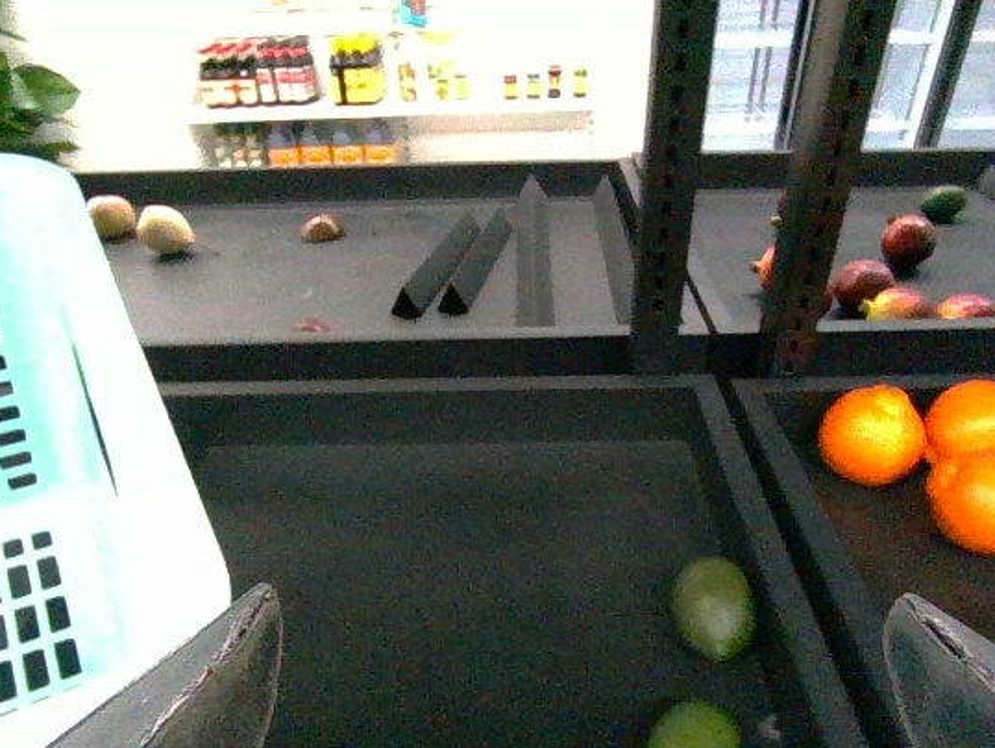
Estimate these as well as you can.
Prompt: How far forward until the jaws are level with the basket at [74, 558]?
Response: Along the gripper's pointing direction, the basket at [74, 558] lies ahead of the fingertips by 244 mm.

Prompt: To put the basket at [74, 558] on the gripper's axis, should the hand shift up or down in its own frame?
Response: To aim directly at the basket at [74, 558], the end effector must shift, in its own frame, down.

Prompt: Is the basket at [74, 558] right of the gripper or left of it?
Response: The basket at [74, 558] lies to the gripper's left.

